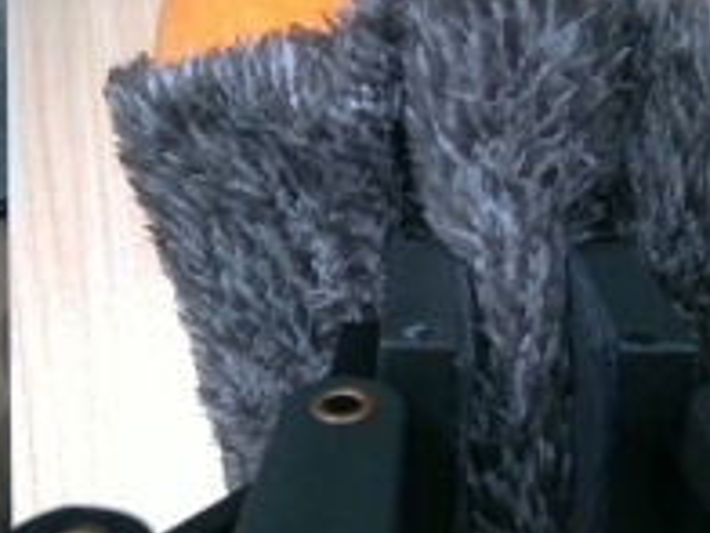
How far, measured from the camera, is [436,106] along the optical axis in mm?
79

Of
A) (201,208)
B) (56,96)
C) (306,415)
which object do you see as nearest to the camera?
(306,415)

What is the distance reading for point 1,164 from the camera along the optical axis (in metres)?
1.180

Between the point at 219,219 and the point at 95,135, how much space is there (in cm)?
17.1

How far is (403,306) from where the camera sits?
0.075 meters

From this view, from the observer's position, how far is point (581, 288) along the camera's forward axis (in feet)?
0.250

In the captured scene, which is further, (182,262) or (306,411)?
(182,262)

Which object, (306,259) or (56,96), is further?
(56,96)

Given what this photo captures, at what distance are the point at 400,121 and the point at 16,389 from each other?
15.8 centimetres

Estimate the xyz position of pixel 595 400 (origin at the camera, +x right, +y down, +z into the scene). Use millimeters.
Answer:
(22, 12, 72)

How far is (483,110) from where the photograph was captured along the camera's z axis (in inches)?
3.02

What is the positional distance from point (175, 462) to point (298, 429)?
0.134 meters

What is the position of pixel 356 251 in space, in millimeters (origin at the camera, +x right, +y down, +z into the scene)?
(0, -2, 88)

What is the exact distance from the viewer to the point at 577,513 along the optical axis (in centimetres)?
8.0

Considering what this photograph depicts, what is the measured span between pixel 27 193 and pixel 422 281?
18.9cm

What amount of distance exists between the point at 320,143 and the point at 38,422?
0.147 metres

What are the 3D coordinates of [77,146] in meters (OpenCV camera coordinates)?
(-0.083, -0.036, 0.243)

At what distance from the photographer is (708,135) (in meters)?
0.078

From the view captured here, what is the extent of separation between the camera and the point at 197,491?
185 millimetres

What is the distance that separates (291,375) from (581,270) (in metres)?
0.037

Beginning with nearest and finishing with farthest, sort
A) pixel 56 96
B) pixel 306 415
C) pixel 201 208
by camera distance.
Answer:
pixel 306 415
pixel 201 208
pixel 56 96

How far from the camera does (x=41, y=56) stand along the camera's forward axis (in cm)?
26.6
